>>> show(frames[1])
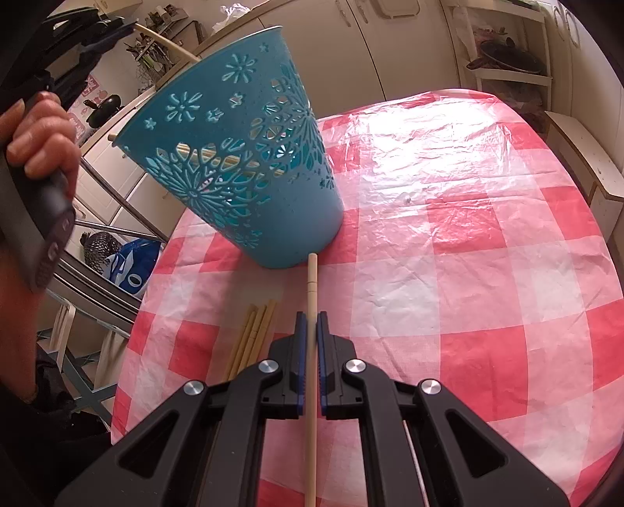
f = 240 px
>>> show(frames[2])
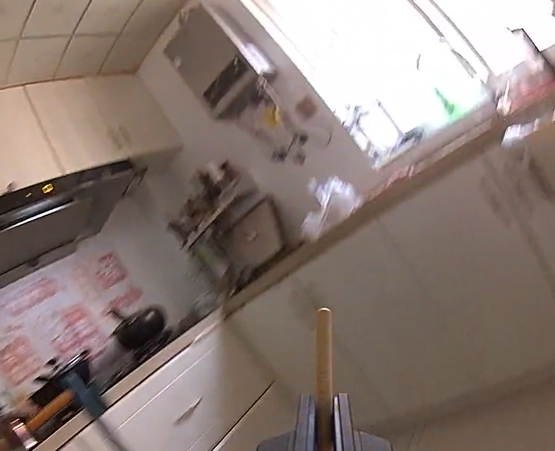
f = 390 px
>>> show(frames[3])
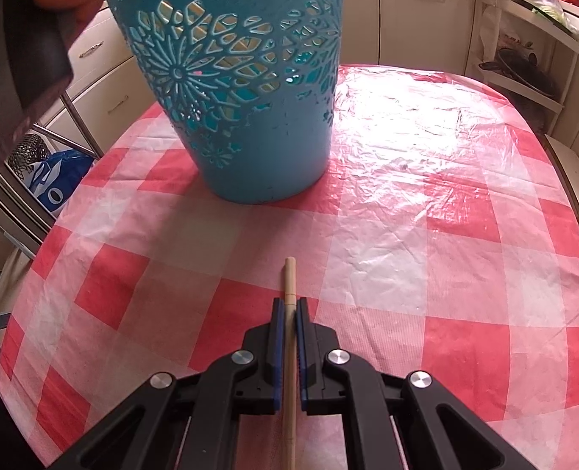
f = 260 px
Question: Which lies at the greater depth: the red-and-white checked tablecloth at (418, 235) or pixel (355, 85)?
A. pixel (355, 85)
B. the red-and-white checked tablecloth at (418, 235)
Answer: A. pixel (355, 85)

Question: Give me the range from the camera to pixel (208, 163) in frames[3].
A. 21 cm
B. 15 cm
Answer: B. 15 cm

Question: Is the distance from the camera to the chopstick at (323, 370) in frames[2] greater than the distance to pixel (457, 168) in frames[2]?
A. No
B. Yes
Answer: A. No

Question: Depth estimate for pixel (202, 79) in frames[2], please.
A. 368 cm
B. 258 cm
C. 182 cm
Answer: C. 182 cm

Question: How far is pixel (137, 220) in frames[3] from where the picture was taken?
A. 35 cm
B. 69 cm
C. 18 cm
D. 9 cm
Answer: C. 18 cm

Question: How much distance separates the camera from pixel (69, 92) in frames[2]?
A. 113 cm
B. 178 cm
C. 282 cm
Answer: B. 178 cm

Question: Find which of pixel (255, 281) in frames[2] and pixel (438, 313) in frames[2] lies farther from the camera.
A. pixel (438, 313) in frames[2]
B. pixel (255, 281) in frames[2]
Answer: B. pixel (255, 281) in frames[2]

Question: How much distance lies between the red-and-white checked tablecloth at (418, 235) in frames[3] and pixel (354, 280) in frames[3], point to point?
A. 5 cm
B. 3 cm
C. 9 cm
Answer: A. 5 cm

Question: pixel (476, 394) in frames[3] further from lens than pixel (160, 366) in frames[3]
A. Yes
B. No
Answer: B. No

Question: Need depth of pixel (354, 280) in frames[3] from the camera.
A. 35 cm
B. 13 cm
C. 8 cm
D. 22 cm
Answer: B. 13 cm

